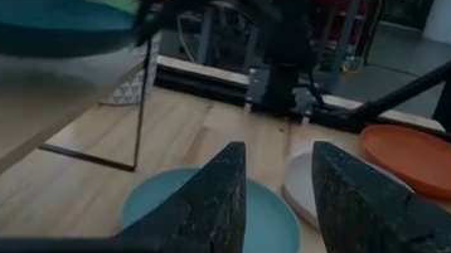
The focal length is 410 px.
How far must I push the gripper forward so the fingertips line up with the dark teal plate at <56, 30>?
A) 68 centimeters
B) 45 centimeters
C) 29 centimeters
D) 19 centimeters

D

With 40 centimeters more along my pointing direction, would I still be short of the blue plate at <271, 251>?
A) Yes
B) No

B

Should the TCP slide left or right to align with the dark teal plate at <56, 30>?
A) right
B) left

B

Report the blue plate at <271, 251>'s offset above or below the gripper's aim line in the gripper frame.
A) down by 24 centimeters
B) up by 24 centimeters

A

